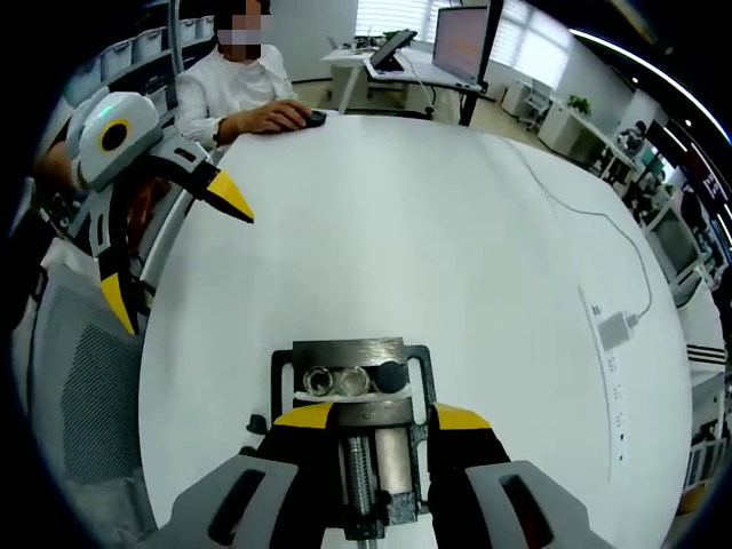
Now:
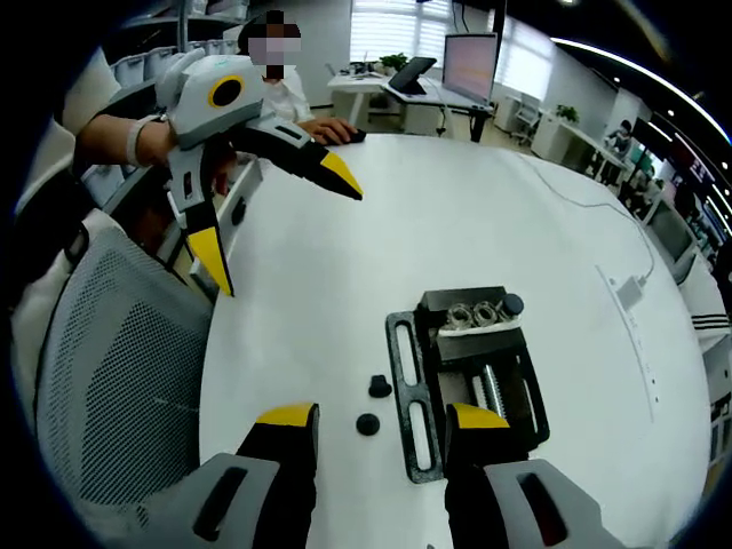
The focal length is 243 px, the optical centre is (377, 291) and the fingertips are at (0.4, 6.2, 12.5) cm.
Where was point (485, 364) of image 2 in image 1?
[351, 436]
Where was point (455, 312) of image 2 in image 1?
[314, 375]
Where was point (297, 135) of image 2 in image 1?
[192, 157]
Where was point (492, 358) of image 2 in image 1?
[364, 430]
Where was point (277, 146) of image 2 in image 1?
[176, 170]
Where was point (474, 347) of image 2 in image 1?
[334, 416]
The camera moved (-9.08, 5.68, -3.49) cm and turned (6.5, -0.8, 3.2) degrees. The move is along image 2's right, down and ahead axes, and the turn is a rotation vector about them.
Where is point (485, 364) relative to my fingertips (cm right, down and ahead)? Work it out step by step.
Same point in image 1: (351, 436)
Lens distortion: too large to triangulate
Depth ≈ 16.6 cm
Right of the camera ≈ 8.2 cm
Down from the camera ≈ 5.5 cm
Offset = (right, down, depth) − fingertips = (8.2, 5.5, 16.6) − (0.4, 6.2, 12.5) = (7.8, -0.7, 4.1) cm
Between the fingers? no
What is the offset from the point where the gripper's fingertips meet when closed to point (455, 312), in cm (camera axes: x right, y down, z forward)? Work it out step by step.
Same point in image 1: (314, 375)
Lens distortion: small
Corrected for the turn = (314, 375) rotated by (-6.5, 0.8, -3.2) degrees = (320, 410)
Parallax in x = 320 − 455 = -135 px
Pixels from centre = 320 − 377 = -57 px
Depth = (focal length × move right − pixels from centre × move ahead) / parallax = (243 × (-9.08) − (-57) × (-3.49)) / (-135) = (-2206.44 − 198.93) / (-135) = -2405.37 / (-135) = 17.8 cm
Right of the camera ≈ 6.0 cm
Down from the camera ≈ 1.6 cm
Offset = (right, down, depth) − fingertips = (6.0, 1.6, 17.8) − (0.4, 6.2, 12.5) = (5.6, -4.6, 5.3) cm
Between the fingers? no
